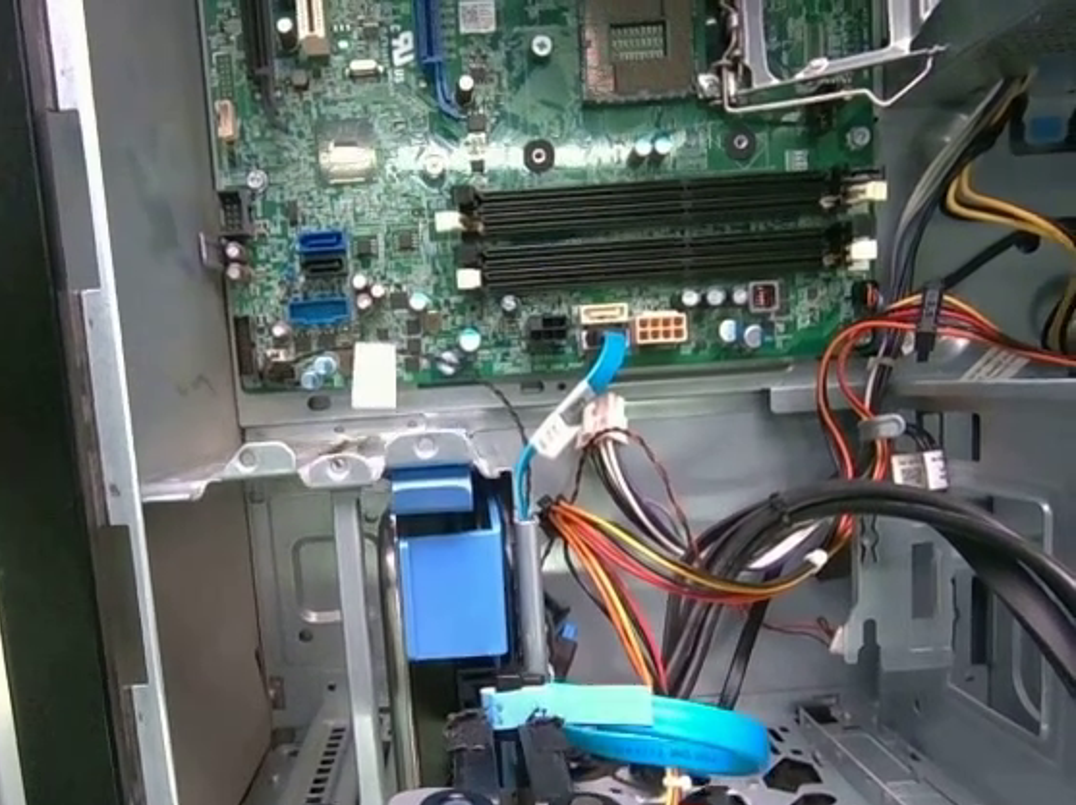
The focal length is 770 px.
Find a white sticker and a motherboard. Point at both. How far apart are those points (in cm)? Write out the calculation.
White sticker: pixel (373, 375), depth ~ 24.3 cm
Motherboard: pixel (481, 188), depth ~ 28.8 cm
Difference in the image plane ~ 8.5 cm
Depth difference = 28.8 - 24.3 = 4.5 cm
Distance = sqrt(difference in the image plane**2 + depth difference**2) = sqrt(8.5**2 + 4.5**2) = 9.6 cm
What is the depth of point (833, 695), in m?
0.324
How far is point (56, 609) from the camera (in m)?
0.143
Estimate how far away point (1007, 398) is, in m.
0.224
